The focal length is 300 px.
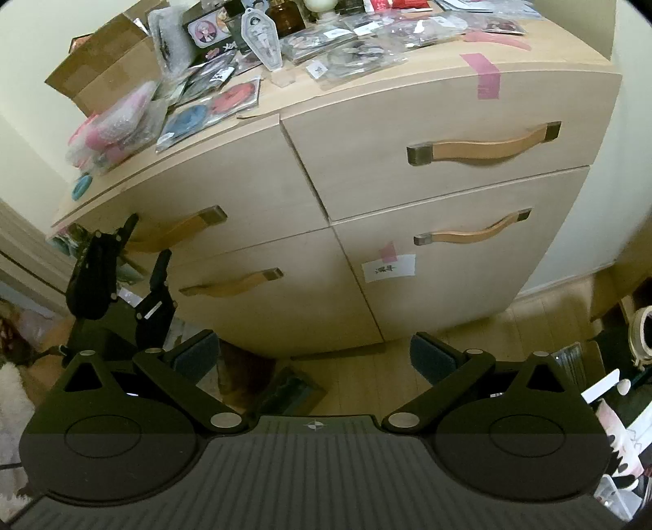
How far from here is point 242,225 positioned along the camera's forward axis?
34.5 cm

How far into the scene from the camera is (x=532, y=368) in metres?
0.065

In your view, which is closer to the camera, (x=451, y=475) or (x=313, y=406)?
(x=451, y=475)

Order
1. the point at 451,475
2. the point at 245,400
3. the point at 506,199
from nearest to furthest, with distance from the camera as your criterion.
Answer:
1. the point at 451,475
2. the point at 506,199
3. the point at 245,400

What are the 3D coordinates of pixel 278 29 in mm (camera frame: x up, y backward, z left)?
(322, -332, 52)

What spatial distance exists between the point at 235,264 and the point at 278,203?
0.144 m

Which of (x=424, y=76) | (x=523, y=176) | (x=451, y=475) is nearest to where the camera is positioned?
(x=451, y=475)

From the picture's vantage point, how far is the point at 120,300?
25.3 cm

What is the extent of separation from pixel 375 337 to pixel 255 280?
48.4 centimetres

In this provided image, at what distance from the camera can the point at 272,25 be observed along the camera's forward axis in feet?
0.791

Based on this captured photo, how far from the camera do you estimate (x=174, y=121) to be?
0.293 metres

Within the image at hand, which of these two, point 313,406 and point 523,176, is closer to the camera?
point 523,176

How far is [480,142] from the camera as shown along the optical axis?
9.96 inches

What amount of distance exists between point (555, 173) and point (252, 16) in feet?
1.326

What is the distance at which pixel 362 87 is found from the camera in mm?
221

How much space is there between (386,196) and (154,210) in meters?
0.260

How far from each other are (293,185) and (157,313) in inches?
7.99

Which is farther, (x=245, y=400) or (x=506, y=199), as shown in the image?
(x=245, y=400)

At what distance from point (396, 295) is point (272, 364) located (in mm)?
593

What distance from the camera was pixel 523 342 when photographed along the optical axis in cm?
77.3

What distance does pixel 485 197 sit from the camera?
0.332 metres

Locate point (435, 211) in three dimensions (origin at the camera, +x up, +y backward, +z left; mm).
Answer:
(60, -351, -148)

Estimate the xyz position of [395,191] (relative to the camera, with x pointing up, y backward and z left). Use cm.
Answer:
(7.5, -31.9, -8.7)
